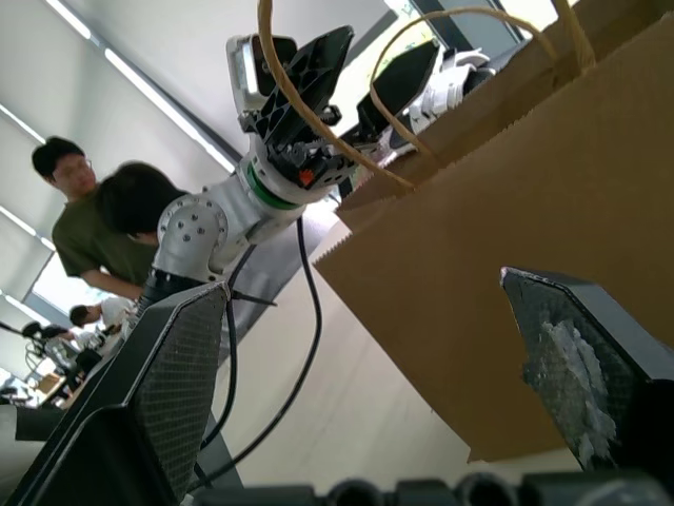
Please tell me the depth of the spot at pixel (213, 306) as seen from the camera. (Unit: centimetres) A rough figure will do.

about 10 cm

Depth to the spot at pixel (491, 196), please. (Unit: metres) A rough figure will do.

about 0.16 m

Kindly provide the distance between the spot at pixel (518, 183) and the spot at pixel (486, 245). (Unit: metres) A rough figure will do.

about 0.03 m

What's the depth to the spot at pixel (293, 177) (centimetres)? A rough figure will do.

about 30 cm

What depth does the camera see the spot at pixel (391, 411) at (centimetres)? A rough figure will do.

about 32 cm

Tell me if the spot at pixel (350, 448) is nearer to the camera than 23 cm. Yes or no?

no

